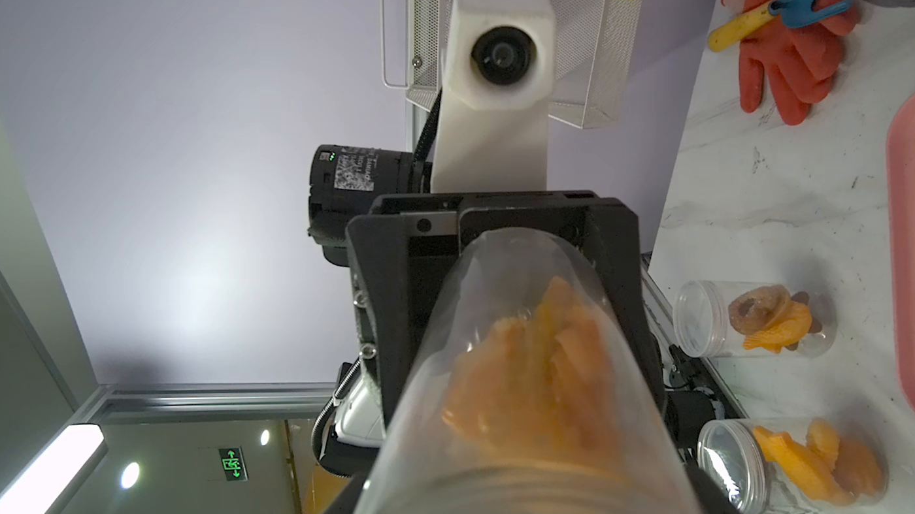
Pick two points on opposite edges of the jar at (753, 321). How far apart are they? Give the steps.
Real size ≈ 6.6 cm
Edges: (753, 356), (754, 282)
Size in pixels = sqrt((754 - 753)^2 + (356 - 282)^2) = 74 px
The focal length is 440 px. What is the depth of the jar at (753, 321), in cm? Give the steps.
Depth = focal length * real size / size in pixels = 440 * 6.6 / 74 = 39.2 cm
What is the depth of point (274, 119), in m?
0.620
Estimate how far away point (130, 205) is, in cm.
65.0
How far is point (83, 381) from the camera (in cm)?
101.4
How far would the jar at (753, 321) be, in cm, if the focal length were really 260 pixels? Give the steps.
Depth = focal length * real size / size in pixels = 260 * 6.6 / 74 = 23.2 cm
